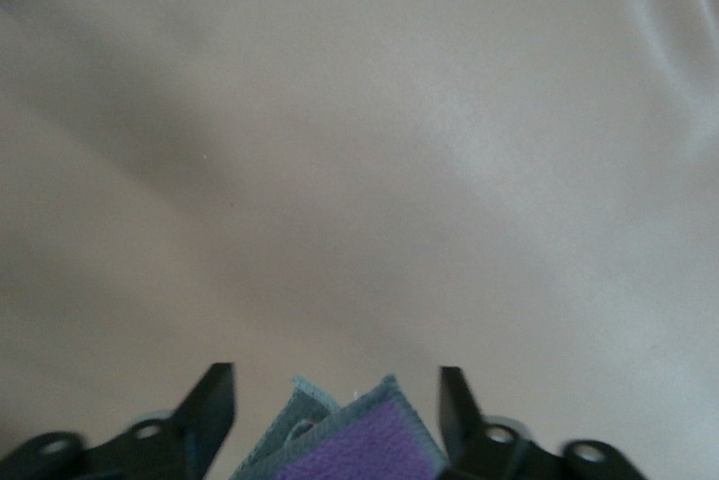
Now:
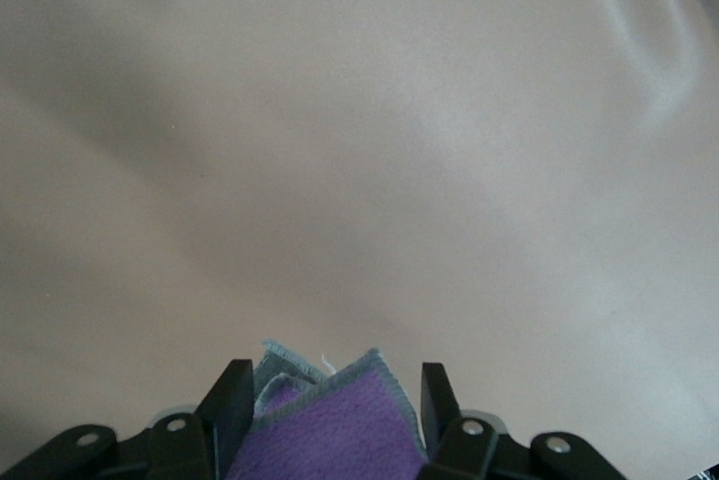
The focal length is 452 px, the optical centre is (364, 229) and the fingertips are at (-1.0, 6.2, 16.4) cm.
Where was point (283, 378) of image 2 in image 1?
[306, 425]
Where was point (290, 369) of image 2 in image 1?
[319, 409]
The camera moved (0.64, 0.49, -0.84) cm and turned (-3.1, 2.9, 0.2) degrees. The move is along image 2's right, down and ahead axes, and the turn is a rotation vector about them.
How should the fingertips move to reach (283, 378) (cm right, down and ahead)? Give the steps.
In image 1: (306, 425)
Lens distortion: small
With the camera's turn undone = (306, 425) rotated by (3.1, -2.9, -0.2) degrees = (285, 398)
Parallax in y = 398 - 378 = 20 px
Pixels from centre = 398 - 229 = 169 px
Depth = (focal length * move down - pixels from centre * move ahead) / parallax = (452 * 0.49 - 169 * (-0.84)) / 20 = (221.48 - (-141.96)) / 20 = 363.44 / 20 = 18.2 cm
Right of the camera = (x - centre x) * depth / focal length = (283 - 364) * 18.2 / 452 = -3.3 cm
Down from the camera = (y - centre y) * depth / focal length = (378 - 229) * 18.2 / 452 = 6.0 cm
From the fingertips = (right, down, depth) - fingertips = (-3.3, 6.0, 18.2) - (-1.0, 6.2, 16.4) = (-2.3, -0.2, 1.8) cm
Would closing now pinch that exact spot? no
